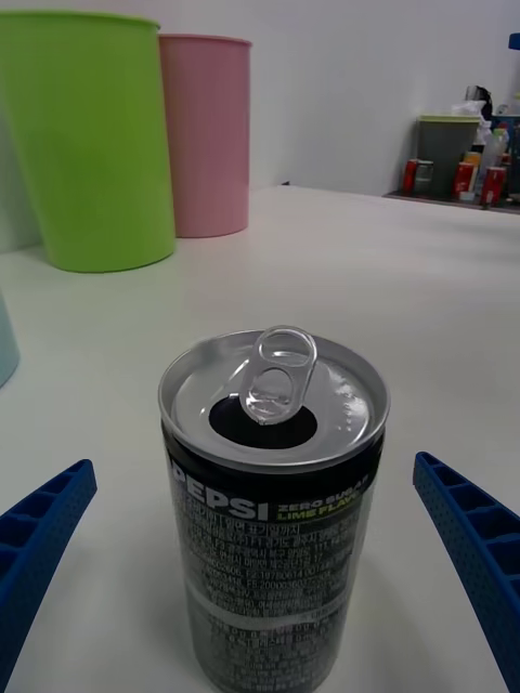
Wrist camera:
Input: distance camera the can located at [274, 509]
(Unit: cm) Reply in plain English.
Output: The photo places the can located at [274, 509] at a depth of 8.3 centimeters.
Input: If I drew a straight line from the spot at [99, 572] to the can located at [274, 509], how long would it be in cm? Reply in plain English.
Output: The distance separating the spot at [99, 572] and the can located at [274, 509] is roughly 11.9 centimeters.
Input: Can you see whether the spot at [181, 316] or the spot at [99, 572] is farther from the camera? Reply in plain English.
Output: Seen from the camera, of the spot at [181, 316] and the spot at [99, 572] the further one is the spot at [181, 316].
